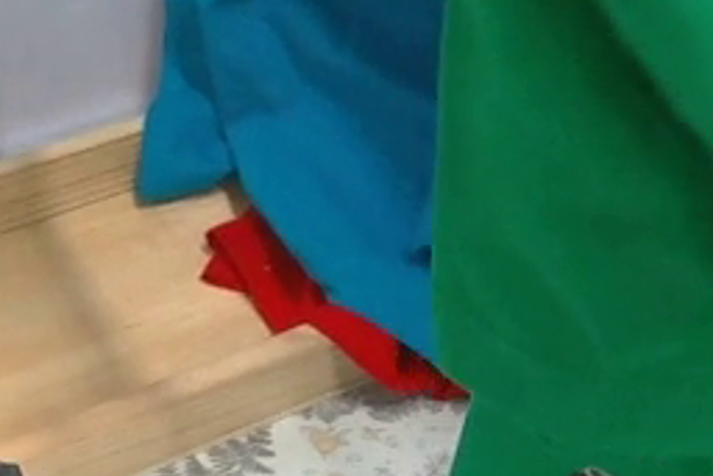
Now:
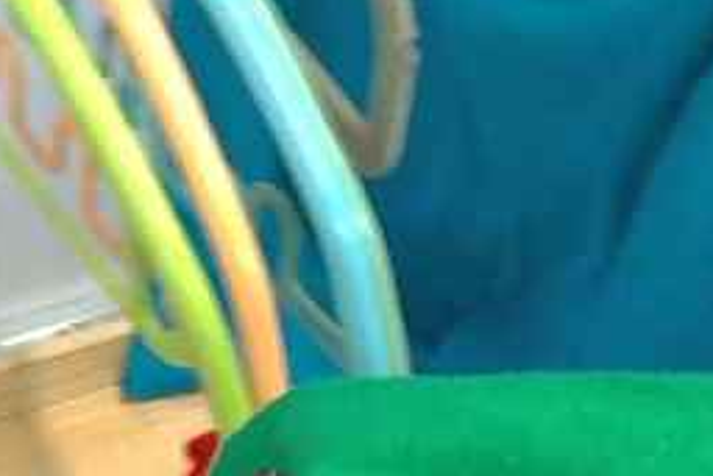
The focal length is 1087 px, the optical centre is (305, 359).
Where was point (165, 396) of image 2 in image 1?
[180, 197]
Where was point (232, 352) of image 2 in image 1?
out of view
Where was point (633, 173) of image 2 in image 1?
out of view
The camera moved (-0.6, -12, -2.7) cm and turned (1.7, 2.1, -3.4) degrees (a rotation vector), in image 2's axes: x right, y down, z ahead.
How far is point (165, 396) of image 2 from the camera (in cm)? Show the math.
Same point in image 1: (180, 197)
Lens distortion: small
Corrected for the turn = (180, 197) rotated by (-1.7, -2.1, 3.4) degrees = (149, 221)
Parallax in y = 221 - 396 = -175 px
Pixels from centre = 221 - 359 = -138 px
Depth = (focal length × move down - pixels from centre × move ahead) / parallax = (1087 × (-12) - (-138) × (-2.7)) / (-175) = (-13044 - 372.6) / (-175) = -13416.6 / (-175) = 76.7 cm
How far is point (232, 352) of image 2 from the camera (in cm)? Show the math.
Same point in image 1: out of view, so can't triangulate
Estimated depth ≈ 28.4 cm
